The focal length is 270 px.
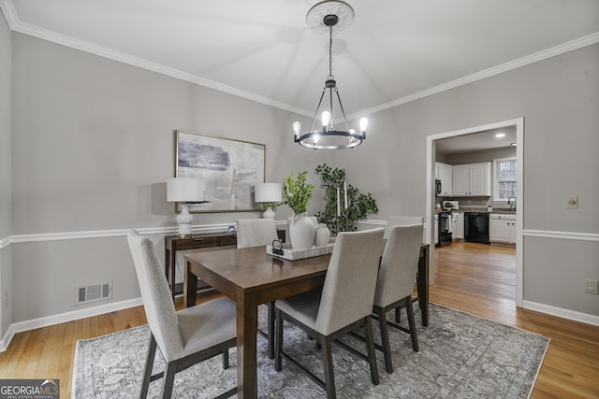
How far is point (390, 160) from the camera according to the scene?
409 centimetres

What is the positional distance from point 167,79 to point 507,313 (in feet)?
14.7

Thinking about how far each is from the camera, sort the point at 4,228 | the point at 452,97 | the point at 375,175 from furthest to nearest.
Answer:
the point at 375,175 > the point at 452,97 > the point at 4,228

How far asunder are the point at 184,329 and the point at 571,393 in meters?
2.27

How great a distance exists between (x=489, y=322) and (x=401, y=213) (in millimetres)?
1711

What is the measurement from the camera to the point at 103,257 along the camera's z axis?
2730mm

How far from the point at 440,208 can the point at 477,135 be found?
2.40m

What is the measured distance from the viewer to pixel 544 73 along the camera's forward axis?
109 inches

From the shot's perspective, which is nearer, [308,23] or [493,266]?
[308,23]

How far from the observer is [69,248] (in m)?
2.56

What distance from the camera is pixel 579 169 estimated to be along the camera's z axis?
257 centimetres

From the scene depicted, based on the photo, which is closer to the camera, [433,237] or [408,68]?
[408,68]

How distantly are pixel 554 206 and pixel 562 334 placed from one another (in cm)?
119

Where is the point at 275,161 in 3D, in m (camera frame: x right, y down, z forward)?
(-0.37, -0.59, 4.12)

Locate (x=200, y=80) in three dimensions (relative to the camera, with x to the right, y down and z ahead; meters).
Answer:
(-1.22, -1.47, 3.33)

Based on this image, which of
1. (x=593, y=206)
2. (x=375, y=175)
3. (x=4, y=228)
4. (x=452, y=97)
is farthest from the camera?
(x=375, y=175)

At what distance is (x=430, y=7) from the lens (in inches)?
81.2

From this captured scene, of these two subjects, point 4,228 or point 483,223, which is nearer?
point 4,228

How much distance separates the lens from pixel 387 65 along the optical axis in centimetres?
298

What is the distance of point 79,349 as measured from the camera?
204cm

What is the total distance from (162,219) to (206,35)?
6.50 feet

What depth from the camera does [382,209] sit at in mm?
4188

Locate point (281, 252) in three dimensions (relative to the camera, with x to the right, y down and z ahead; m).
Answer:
(-0.13, 0.38, 1.94)
